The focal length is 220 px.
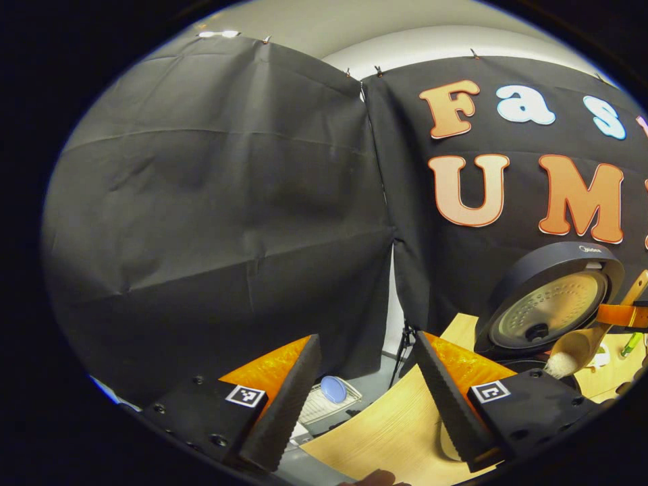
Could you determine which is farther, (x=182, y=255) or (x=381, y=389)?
(x=381, y=389)

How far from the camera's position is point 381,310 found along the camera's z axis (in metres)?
1.095

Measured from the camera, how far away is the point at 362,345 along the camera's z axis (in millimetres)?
1111

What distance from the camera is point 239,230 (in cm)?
51.8

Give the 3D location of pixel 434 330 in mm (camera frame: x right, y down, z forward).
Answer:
(588, 556, 986)

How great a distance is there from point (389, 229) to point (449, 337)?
24.50 inches

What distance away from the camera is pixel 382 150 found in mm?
964

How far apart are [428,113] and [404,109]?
0.489 feet

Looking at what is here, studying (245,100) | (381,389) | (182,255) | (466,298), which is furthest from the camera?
(381,389)

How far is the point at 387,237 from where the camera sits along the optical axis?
979mm

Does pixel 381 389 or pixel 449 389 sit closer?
pixel 449 389

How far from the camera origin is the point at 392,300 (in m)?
1.115

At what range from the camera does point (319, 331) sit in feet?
2.572

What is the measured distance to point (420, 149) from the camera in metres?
0.828

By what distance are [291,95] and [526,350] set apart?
1.069m

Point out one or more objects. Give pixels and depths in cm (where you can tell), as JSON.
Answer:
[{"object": "dark rice cooker", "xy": [553, 306]}, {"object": "wooden spoon", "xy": [578, 343]}, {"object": "rack", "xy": [327, 401], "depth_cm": 92.7}]

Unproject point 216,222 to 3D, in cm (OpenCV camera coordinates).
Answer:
(-26.3, -5.5, 47.6)

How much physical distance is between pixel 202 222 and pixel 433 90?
1089mm
